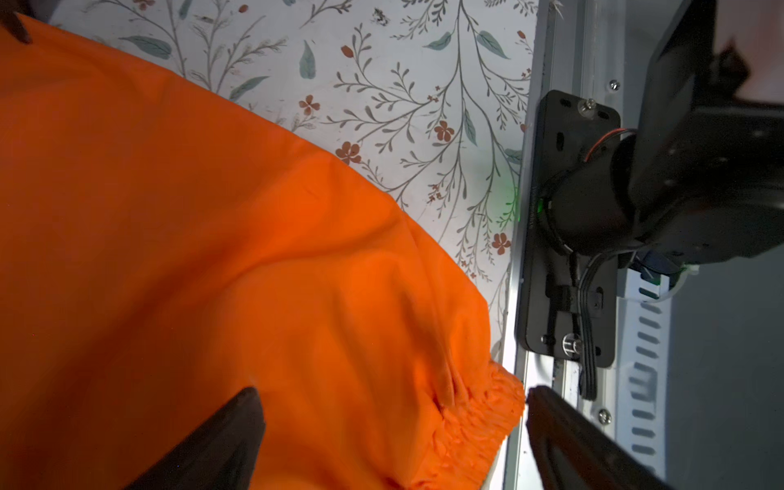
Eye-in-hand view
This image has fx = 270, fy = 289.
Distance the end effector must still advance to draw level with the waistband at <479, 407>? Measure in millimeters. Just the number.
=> 36
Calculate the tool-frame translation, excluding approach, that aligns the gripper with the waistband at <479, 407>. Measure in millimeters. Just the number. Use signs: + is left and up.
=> [-49, -58]
